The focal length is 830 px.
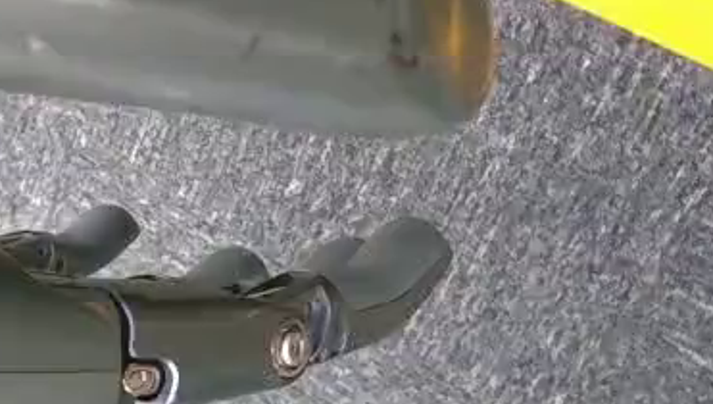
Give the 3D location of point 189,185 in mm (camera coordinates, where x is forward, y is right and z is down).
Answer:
(764, -157, -15)

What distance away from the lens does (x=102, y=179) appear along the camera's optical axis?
2.645 feet

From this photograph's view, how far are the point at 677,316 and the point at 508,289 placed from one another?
0.114m

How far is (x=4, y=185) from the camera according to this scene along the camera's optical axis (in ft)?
2.836

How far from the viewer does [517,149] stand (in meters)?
0.634

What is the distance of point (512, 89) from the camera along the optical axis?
0.624 meters

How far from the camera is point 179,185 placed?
77.0cm

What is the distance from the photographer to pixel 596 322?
2.118ft

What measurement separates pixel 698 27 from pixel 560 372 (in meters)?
0.268

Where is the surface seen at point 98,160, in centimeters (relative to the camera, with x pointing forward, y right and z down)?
(80.1, -25.6, -4.0)

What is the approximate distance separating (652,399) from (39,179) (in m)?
0.595

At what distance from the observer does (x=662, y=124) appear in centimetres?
59.1

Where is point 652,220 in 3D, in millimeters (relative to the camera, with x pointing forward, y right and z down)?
(611, 198, 10)

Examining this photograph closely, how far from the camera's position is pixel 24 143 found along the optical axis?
83.8cm

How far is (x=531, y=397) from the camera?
683mm
